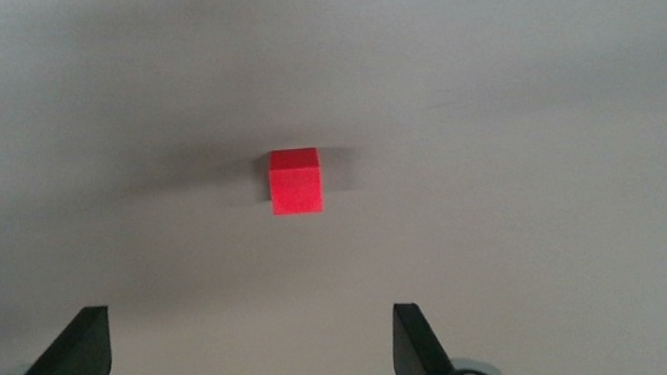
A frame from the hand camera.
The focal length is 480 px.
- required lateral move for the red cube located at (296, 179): Right
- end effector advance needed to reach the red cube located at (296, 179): 17.0 centimeters
